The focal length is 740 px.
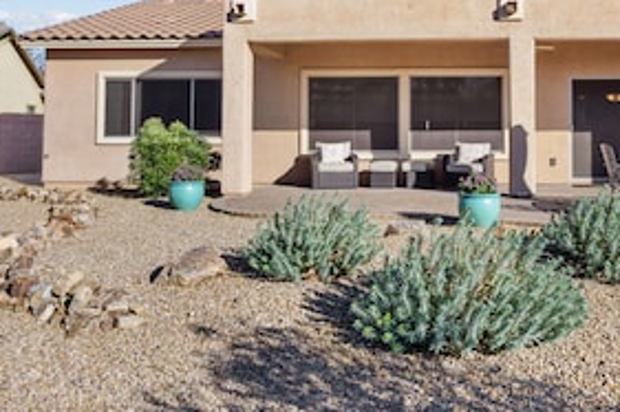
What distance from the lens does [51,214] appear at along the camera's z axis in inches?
430

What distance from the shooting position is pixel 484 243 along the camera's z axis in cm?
566

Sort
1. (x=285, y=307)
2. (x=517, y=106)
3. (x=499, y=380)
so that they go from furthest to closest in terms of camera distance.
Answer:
(x=517, y=106) > (x=285, y=307) > (x=499, y=380)

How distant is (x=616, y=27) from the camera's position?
11.3 metres

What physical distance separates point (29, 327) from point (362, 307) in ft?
8.35

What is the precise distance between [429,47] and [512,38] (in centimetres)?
275

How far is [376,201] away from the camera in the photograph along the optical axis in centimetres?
1186

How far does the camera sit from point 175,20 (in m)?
16.1

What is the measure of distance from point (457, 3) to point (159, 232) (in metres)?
5.98

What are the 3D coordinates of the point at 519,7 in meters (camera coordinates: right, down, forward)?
(3.40, -3.23, 11.44)

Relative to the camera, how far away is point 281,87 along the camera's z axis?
14838 millimetres

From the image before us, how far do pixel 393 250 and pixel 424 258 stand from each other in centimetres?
215

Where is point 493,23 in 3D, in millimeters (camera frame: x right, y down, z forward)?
(3014, -3024, 11701)

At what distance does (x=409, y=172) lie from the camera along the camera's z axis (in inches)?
550

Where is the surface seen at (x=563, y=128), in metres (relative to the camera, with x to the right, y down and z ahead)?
(5.01, -1.50, 13.99)

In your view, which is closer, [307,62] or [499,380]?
[499,380]

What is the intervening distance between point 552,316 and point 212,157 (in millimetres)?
9837

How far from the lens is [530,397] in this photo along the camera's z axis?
4308 mm

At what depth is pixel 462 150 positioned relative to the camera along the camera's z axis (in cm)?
1373

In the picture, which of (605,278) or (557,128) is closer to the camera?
(605,278)

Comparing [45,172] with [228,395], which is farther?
[45,172]

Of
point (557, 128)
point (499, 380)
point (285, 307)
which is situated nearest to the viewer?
point (499, 380)

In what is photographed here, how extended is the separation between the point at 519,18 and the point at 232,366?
851cm
